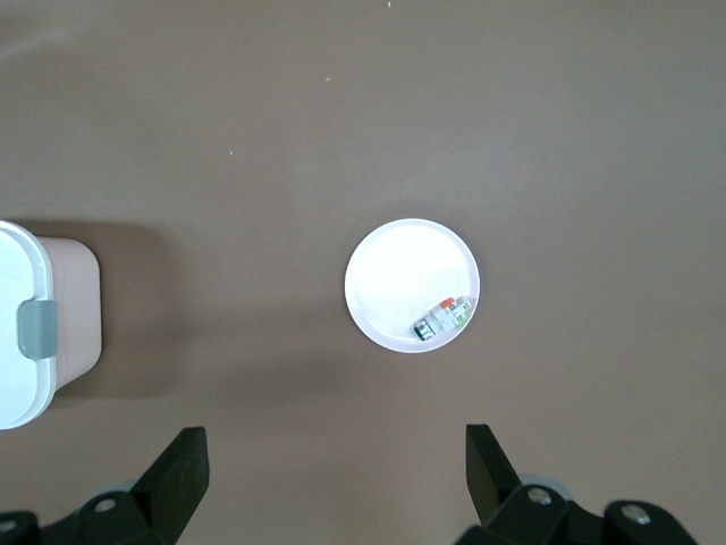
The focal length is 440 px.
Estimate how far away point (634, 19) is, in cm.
58.1
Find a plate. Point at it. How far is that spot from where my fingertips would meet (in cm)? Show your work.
Where the fingertips would meet: at (336, 434), depth ~ 16.4 cm
Plate: at (412, 263), depth ~ 61.1 cm
Ahead = object depth - fingertip depth = 61.1 - 16.4 = 44.7 cm
Right of the fingertips ~ 7.5 cm
Down from the fingertips ~ -7.4 cm
Distance = sqrt(ahead**2 + right**2 + down**2) = sqrt(44.7**2 + 7.5**2 + (-7.4)**2) = 45.9 cm
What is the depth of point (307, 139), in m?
0.61
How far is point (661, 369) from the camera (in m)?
0.62
